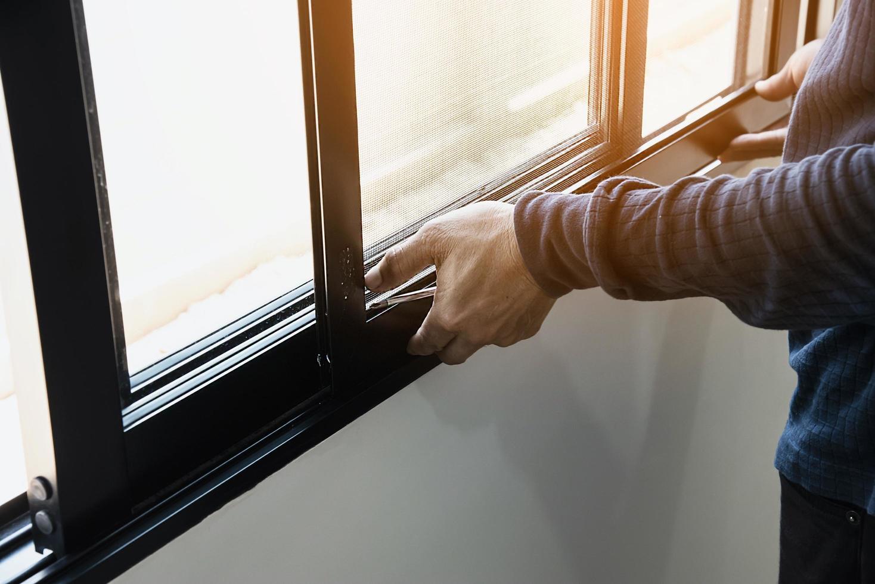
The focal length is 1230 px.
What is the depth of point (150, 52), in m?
0.83
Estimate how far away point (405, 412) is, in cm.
102.4
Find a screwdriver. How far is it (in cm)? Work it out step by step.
Location: (404, 298)
Edges: (371, 307), (437, 288)
Apparent span = √((437 - 371)² + (307 - 288)²) = 69 px
True span ≈ 5.6 cm
Distance from the camera = focal length · true span / apparent span = 1230 · 5.6 / 69 = 99.8 cm
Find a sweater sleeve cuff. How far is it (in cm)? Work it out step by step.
Location: (554, 241)
Edges: (540, 190), (567, 293)
Apparent span = √((567 - 540)² + (293 - 190)²) = 106 px
True span ≈ 8.0 cm
Distance from the camera = focal length · true span / apparent span = 1230 · 8.0 / 106 = 92.8 cm
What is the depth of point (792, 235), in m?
0.82
